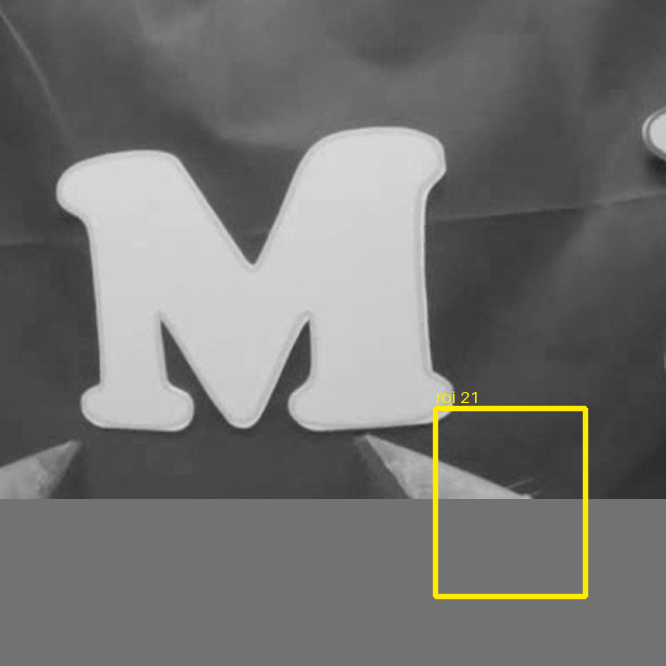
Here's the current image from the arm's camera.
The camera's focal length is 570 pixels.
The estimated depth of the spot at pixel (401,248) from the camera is 46.0 centimetres.
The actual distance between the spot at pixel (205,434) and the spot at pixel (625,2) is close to 63.0 centimetres.
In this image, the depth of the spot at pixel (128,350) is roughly 46.7 centimetres.
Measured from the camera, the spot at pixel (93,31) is 45.5 centimetres away.
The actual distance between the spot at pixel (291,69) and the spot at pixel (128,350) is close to 32.2 centimetres.
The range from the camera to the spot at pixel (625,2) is 44.7 centimetres.
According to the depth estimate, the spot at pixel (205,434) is 47.7 centimetres from the camera.
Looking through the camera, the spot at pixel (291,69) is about 45.8 centimetres away.
